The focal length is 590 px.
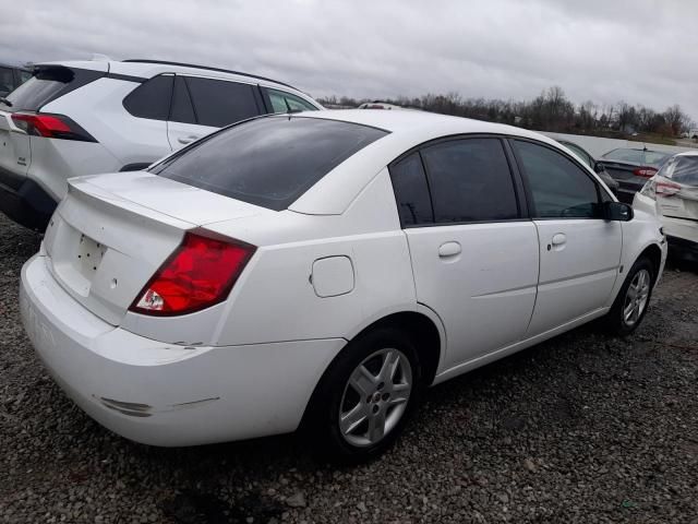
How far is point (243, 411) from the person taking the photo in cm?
213

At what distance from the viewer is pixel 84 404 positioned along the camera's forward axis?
2.16 metres

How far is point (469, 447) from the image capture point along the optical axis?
9.41 feet

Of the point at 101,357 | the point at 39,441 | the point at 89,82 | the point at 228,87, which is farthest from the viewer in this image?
the point at 228,87

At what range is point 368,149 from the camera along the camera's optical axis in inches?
102

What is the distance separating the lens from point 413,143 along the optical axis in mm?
2725

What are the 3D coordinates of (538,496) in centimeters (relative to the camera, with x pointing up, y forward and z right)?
(-100, 255, 81)

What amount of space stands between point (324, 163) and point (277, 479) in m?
1.35

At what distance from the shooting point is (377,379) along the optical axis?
253 cm

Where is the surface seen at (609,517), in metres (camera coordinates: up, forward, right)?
(-1.06, 2.45, 1.07)

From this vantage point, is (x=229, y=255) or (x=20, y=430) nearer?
(x=229, y=255)

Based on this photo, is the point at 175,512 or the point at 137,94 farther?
the point at 137,94

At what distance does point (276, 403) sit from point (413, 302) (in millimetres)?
711

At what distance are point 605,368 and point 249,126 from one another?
276 centimetres

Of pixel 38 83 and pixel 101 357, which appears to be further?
pixel 38 83

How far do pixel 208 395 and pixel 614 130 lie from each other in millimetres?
47351

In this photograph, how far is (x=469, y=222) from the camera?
2.85 metres

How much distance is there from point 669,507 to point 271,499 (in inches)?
66.9

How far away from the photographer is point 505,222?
304 cm

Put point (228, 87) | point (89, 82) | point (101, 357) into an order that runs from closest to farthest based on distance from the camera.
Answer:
point (101, 357), point (89, 82), point (228, 87)

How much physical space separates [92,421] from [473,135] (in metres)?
2.33

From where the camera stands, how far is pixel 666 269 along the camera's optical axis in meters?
7.11

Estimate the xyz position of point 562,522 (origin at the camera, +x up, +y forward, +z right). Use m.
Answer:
(-1.05, 2.40, 0.86)
